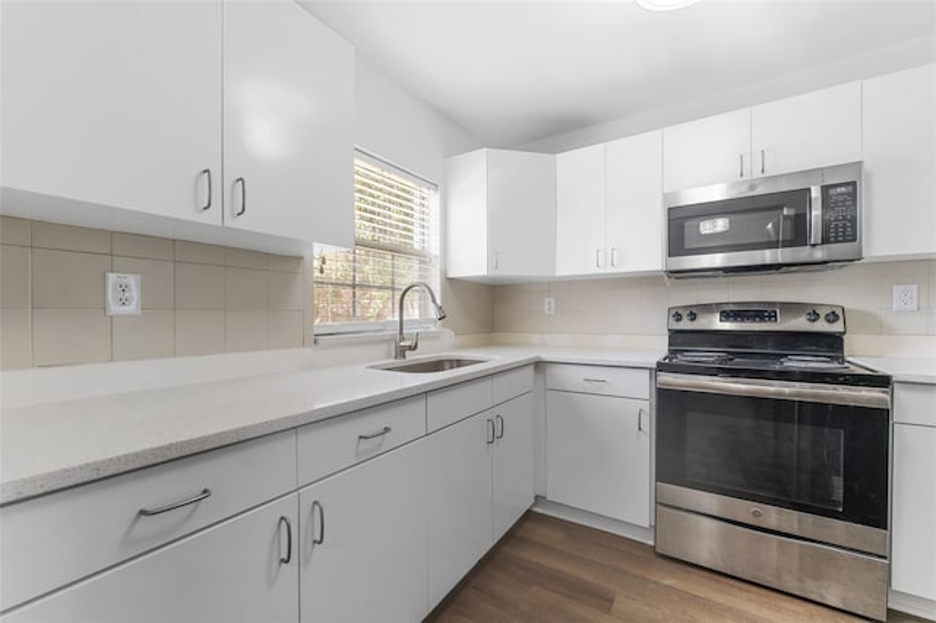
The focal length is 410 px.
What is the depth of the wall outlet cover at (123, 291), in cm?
121.0
